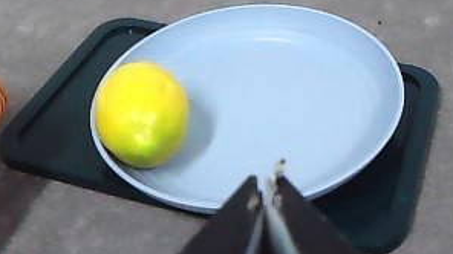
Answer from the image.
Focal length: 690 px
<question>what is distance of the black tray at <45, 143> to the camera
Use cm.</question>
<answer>45.1cm.</answer>
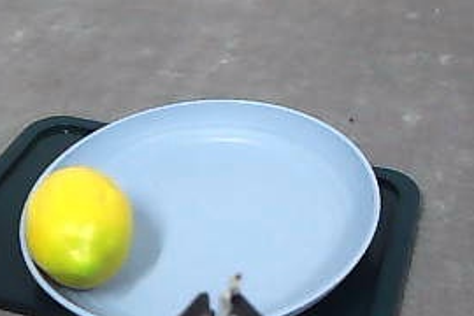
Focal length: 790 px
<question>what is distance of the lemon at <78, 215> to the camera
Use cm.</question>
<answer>39.6cm.</answer>
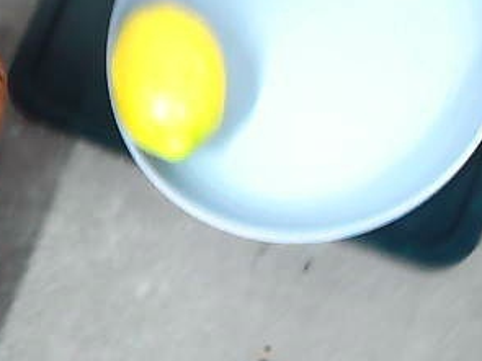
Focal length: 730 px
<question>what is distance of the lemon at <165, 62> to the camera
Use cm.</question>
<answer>33.6cm.</answer>
